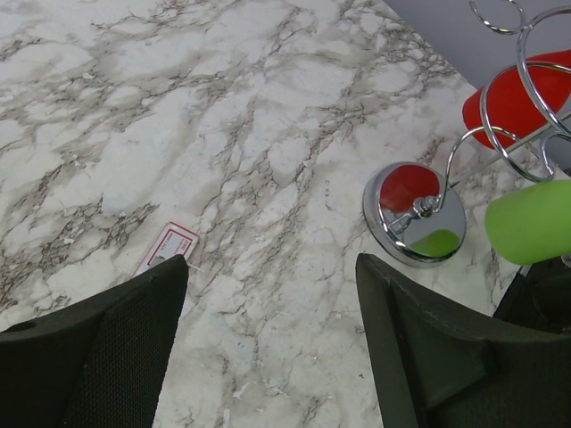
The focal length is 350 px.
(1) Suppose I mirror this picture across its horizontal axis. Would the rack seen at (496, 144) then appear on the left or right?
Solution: Right
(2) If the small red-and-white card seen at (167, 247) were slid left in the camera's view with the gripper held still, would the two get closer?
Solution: No
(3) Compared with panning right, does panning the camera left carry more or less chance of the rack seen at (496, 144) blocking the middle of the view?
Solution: Less
